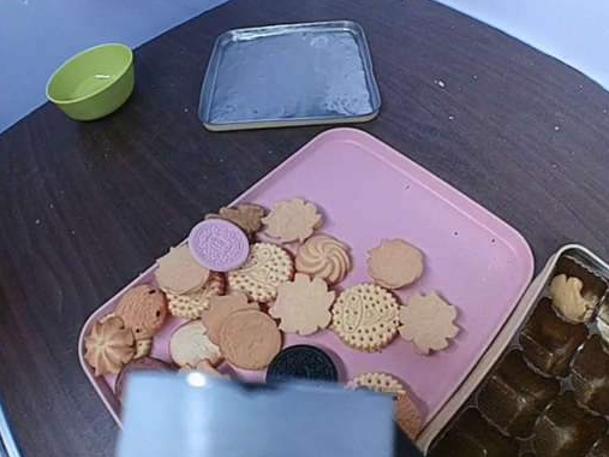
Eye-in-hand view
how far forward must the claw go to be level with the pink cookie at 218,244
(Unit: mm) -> Still 187mm.
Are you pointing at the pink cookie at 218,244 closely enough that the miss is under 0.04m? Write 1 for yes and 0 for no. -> 0
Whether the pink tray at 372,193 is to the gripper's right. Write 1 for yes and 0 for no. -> 1
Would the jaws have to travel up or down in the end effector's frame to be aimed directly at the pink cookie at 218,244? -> You'd move down.
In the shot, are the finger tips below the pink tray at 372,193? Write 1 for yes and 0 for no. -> 1.
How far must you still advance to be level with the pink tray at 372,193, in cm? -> Close to 24.0cm.
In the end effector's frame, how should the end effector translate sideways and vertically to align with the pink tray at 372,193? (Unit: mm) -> You'd move 89mm to the right and 51mm down.
